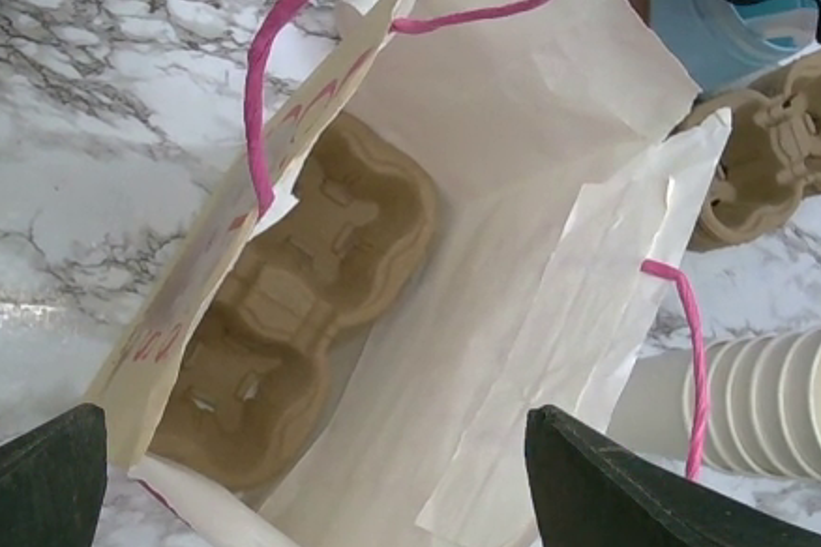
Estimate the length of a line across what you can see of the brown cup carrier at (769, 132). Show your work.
True size: about 9.4 cm
Edges: (749, 87), (801, 202)
Size in the image = sqrt((801 - 749)^2 + (202 - 87)^2) = 126 px
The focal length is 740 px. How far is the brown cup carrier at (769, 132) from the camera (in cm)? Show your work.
Depth = focal length * true size / size in the image = 740 * 9.4 / 126 = 55.2 cm
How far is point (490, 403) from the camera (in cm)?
26.9
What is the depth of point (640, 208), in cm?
27.0
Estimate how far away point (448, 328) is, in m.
0.337
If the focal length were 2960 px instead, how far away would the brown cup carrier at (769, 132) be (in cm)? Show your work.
Depth = focal length * true size / size in the image = 2960 * 9.4 / 126 = 220.8 cm
